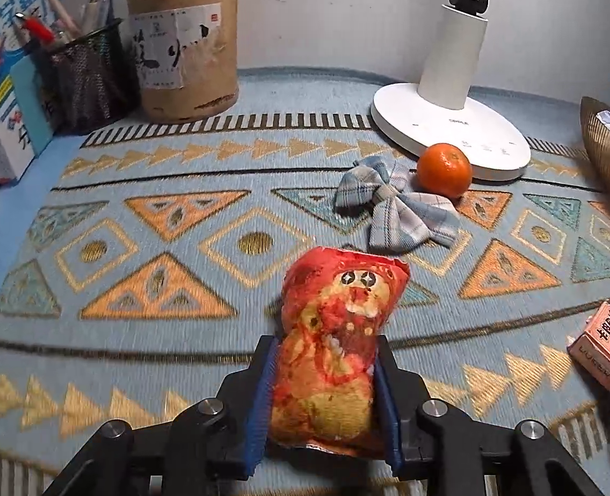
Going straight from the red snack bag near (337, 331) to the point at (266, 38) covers 31.4 cm.
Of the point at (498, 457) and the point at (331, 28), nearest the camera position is the point at (498, 457).
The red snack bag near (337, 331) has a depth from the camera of 10.4 cm.
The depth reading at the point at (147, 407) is 11.6 cm.
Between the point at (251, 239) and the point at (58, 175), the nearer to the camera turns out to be the point at (251, 239).
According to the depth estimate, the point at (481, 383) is 12.8 cm from the camera.
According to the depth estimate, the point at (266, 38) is 29.4 cm from the camera.
